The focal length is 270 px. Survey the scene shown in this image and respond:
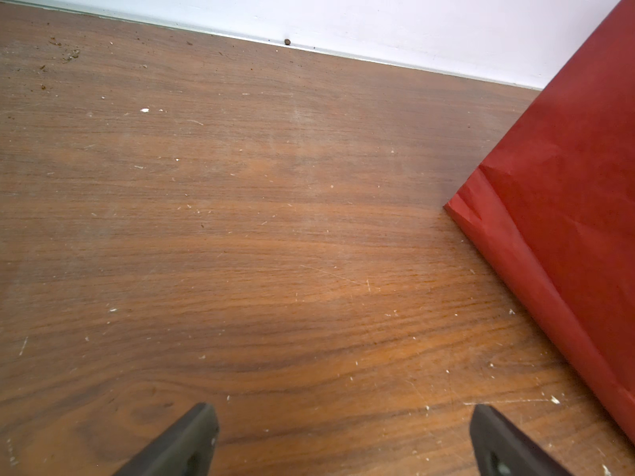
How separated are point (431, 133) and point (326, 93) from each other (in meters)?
0.130

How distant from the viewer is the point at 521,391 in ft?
0.569

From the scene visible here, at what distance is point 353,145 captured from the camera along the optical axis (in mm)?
274

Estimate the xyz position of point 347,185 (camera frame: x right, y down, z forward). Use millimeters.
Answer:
(29, -45, 245)

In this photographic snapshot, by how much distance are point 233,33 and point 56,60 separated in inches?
6.85

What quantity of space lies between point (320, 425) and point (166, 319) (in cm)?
10.8

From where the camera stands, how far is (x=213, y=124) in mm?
256

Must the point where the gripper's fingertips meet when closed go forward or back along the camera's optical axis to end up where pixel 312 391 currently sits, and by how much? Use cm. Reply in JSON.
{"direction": "forward", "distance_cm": 6.4}

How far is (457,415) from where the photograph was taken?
6.32 inches

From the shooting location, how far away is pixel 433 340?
0.183m

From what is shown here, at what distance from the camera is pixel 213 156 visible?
23.6 cm

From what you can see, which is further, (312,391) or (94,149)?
(94,149)

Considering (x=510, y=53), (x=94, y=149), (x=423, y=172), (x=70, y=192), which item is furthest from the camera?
(x=510, y=53)

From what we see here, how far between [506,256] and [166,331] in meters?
0.246

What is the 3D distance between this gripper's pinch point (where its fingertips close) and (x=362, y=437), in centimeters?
8.0

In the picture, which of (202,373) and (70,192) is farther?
(70,192)

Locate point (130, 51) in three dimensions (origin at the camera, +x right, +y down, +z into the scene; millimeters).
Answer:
(-185, -174, 290)

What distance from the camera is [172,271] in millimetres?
182

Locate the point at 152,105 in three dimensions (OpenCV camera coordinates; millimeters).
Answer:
(-146, -111, 256)

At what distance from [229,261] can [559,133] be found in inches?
8.88

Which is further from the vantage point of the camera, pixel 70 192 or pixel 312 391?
pixel 70 192

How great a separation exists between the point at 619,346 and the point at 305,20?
0.441 m

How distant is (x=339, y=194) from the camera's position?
238 millimetres

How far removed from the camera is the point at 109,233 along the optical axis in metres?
0.189

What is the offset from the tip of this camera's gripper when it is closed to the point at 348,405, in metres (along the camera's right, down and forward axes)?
(0.011, 0.040, 0.062)

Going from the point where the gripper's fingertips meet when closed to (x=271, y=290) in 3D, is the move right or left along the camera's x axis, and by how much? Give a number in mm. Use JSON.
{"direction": "left", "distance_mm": 39}

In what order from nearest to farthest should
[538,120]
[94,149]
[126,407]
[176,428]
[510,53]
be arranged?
1. [176,428]
2. [126,407]
3. [538,120]
4. [94,149]
5. [510,53]
